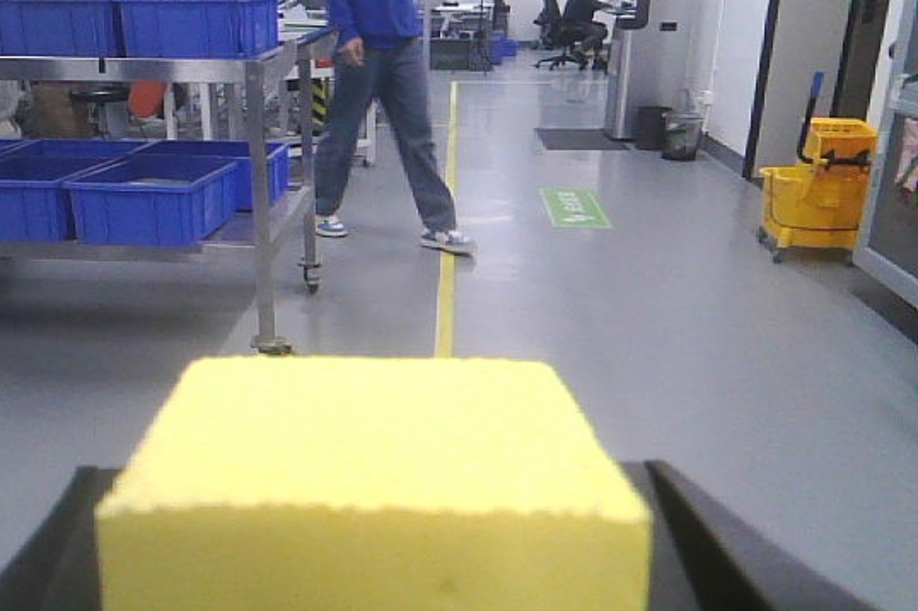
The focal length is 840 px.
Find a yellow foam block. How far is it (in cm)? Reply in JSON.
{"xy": [372, 543], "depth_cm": 7.1}
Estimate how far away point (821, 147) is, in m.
2.970
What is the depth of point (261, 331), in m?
2.325
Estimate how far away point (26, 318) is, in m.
2.754
